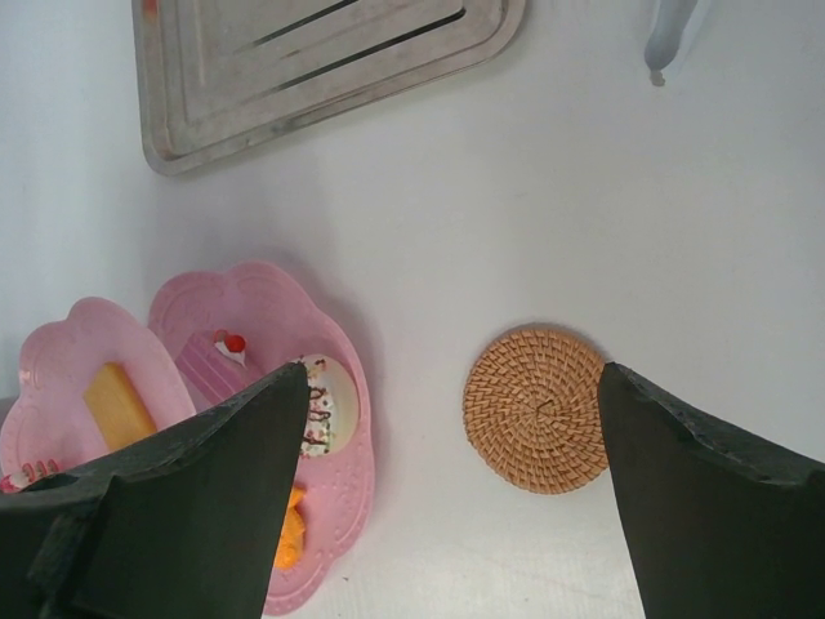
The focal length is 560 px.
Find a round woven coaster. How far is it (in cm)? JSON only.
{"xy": [533, 383], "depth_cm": 33.6}
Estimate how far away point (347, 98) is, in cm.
40.2
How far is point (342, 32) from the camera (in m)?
0.407
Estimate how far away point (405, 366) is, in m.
0.377
